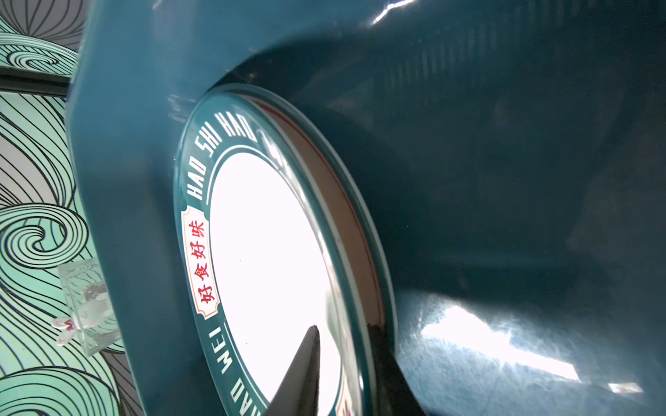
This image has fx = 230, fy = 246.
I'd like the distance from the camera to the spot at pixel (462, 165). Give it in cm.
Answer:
8.6 centimetres.
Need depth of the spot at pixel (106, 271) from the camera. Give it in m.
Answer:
0.178 metres from the camera.
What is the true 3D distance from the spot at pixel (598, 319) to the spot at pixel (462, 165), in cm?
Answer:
Just about 6.1 centimetres.
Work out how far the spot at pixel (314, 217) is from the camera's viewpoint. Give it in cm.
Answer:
Maybe 7.4 centimetres.
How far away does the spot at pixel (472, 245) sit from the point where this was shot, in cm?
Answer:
That's 9.0 centimetres.
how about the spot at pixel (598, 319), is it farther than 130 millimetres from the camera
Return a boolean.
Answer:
False
